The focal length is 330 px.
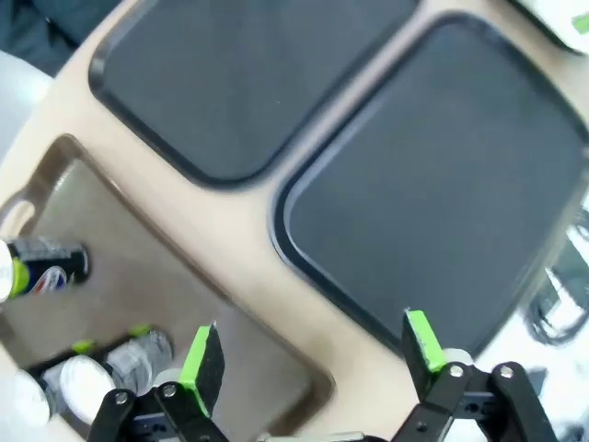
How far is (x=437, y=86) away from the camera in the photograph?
290 millimetres

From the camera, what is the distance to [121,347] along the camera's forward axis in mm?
237

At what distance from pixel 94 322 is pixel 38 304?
92 mm

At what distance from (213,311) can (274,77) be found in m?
0.228

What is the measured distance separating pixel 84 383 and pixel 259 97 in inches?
11.11

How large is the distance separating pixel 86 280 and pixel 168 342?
112 millimetres

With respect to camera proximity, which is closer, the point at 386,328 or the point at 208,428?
the point at 208,428

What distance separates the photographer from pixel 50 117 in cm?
31.0

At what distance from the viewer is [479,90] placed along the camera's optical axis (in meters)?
0.288

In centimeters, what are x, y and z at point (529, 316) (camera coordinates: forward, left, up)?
(42.0, -37.1, -14.3)

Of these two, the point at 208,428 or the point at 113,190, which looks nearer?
the point at 208,428

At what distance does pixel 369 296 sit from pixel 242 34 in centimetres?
28.5

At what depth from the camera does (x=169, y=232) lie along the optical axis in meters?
0.303

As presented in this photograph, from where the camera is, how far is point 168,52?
301 mm

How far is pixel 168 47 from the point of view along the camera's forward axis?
30.1cm

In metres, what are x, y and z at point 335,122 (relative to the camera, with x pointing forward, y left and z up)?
(0.295, -0.038, 0.095)

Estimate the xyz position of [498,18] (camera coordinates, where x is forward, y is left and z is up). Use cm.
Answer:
(28.7, -24.3, 24.6)

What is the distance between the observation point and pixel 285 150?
0.296 metres

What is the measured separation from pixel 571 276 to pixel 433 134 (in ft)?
1.294

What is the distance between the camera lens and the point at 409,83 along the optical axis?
291 mm
